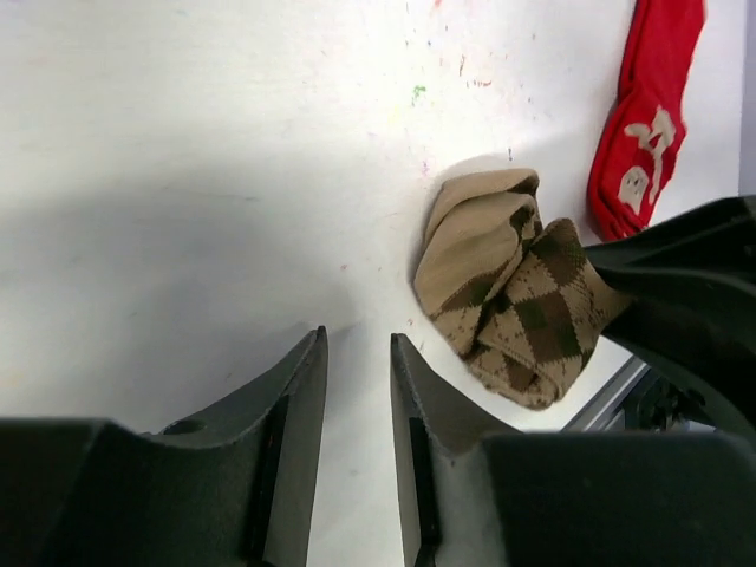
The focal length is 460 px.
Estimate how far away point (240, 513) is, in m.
0.060
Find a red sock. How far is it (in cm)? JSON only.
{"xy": [644, 130], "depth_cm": 29.8}
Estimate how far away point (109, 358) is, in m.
0.122
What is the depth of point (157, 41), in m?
0.121
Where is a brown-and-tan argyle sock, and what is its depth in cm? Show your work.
Position in the image: (510, 288)
Opposite edges: (442, 190), (578, 375)
Size in the image = √((578 - 442)² + (375 - 190)²) = 230 px
Real size ≈ 9.9 cm
Depth = focal length × real size / size in the image = 460 × 9.9 / 230 = 19.8 cm
